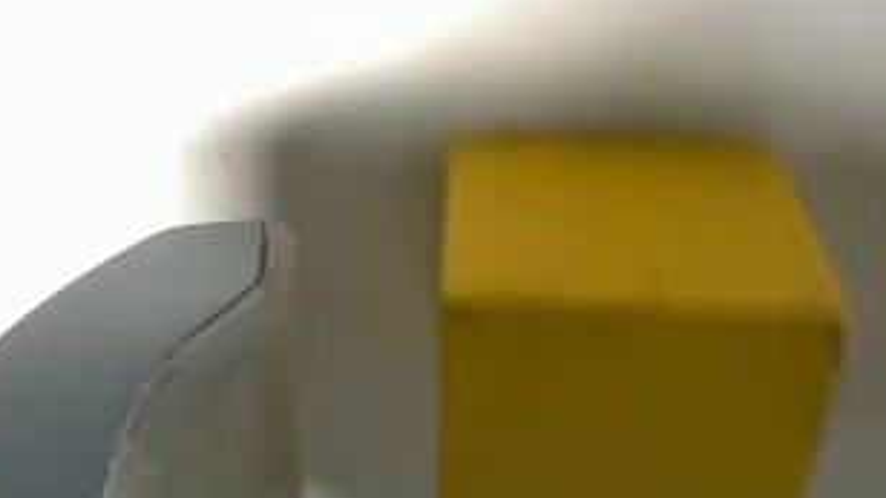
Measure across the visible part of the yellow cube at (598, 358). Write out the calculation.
Physical size: about 4.0 cm
Opposite edges: (445, 351), (836, 370)
Size in pixels = sqrt((836 - 445)^2 + (370 - 351)^2) = 391 px
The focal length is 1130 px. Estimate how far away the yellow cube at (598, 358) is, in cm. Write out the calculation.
Distance = focal length * physical size / size in pixels = 1130 * 4.0 / 391 = 11.6 cm
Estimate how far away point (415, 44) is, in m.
0.140
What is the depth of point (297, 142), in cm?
15.0
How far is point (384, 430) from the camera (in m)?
0.176
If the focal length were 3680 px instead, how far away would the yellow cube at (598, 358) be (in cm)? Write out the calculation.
Distance = focal length * physical size / size in pixels = 3680 * 4.0 / 391 = 37.6 cm
